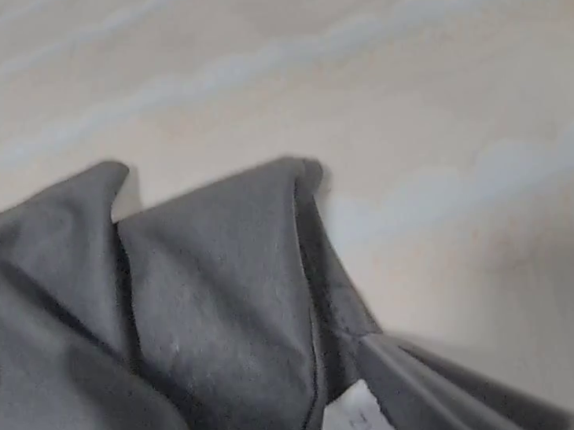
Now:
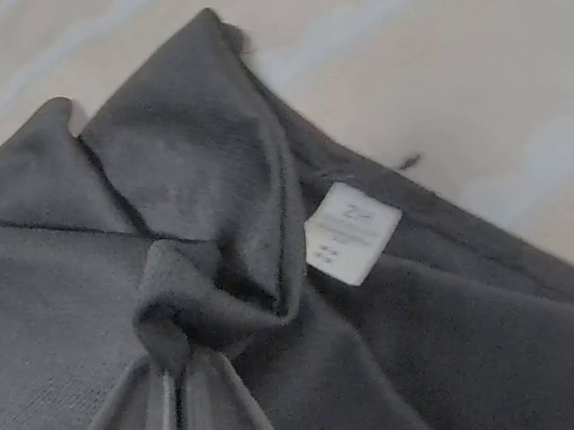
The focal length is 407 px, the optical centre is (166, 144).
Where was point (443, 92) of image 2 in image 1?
[516, 322]
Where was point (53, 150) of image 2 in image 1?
[88, 226]
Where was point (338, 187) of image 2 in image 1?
[360, 386]
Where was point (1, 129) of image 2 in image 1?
[60, 163]
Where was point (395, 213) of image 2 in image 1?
out of view
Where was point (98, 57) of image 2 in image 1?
[172, 126]
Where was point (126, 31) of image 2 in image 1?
[209, 106]
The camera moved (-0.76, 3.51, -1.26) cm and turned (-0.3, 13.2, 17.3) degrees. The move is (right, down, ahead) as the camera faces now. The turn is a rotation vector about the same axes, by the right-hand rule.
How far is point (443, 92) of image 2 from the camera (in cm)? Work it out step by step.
Match in image 1: (516, 322)
Lens distortion: too large to triangulate
Depth: about 11.1 cm
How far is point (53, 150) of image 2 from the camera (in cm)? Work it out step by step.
Match in image 1: (88, 226)
Lens distortion: small
With the camera's turn undone = (88, 226) rotated by (0.3, -13.2, -17.3) degrees = (17, 265)
Parallax in y = 265 - 150 = 115 px
Pixels from centre = 265 - 144 = 121 px
Depth = (focal length * move down - pixels from centre * move ahead) / parallax = (407 * 3.51 - 121 * (-1.26)) / 115 = (1428.57 - (-152.46)) / 115 = 1581.03 / 115 = 13.7 cm
